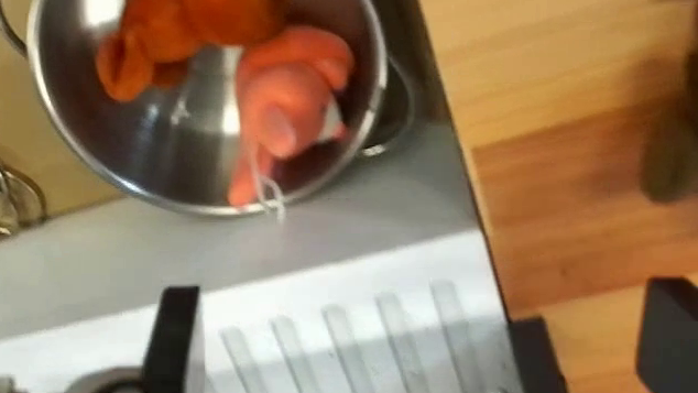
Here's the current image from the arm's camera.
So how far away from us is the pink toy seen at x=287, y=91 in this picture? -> about 28.5 centimeters
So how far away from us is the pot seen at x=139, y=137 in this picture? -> about 30.7 centimeters
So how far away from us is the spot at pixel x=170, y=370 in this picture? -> about 12.1 centimeters
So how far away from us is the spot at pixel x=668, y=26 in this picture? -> about 22.0 centimeters
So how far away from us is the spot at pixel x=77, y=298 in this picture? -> about 29.6 centimeters
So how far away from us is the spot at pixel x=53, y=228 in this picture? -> about 36.4 centimeters
